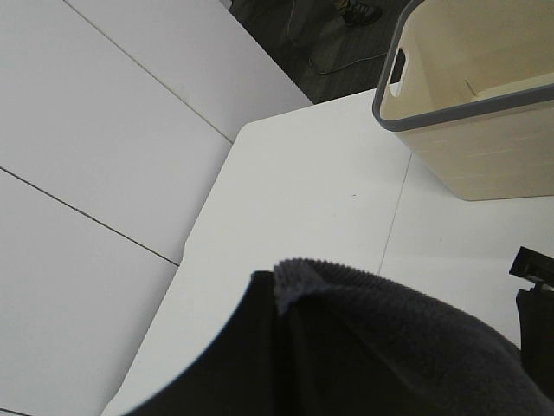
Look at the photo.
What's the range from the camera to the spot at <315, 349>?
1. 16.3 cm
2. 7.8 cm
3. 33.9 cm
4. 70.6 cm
2
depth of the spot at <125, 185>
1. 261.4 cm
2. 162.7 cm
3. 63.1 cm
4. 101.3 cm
4
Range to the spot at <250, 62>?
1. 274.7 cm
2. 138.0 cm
2
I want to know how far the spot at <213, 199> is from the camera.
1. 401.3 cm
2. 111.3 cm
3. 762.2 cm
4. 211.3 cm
2
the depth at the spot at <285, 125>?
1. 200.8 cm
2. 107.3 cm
2
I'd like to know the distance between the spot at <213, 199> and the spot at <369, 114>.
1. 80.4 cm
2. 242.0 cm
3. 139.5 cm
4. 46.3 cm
4
